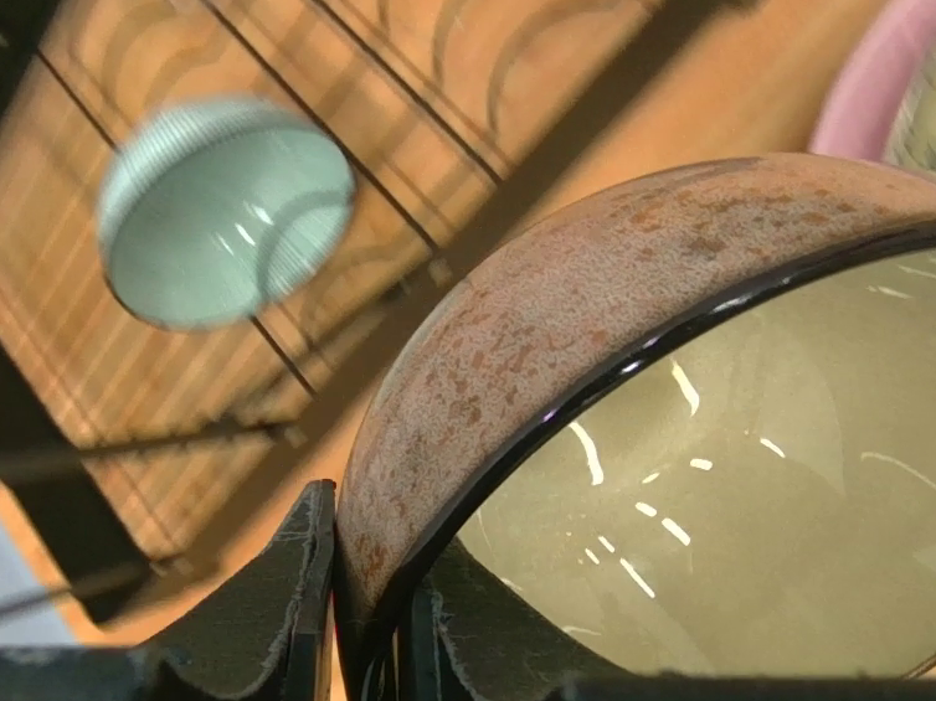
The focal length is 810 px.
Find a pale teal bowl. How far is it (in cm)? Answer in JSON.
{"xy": [227, 190], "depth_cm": 33.1}
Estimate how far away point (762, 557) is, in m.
0.164
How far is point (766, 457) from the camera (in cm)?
16.1
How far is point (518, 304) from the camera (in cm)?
9.9
